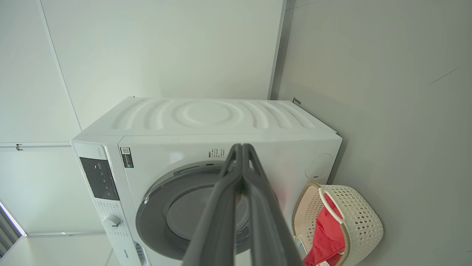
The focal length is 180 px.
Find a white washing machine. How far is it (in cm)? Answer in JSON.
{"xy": [151, 150], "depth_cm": 51.7}
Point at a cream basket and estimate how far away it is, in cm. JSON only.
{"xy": [359, 221], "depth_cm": 45.5}
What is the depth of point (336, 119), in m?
0.673
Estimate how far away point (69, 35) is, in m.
0.860
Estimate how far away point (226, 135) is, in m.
0.578
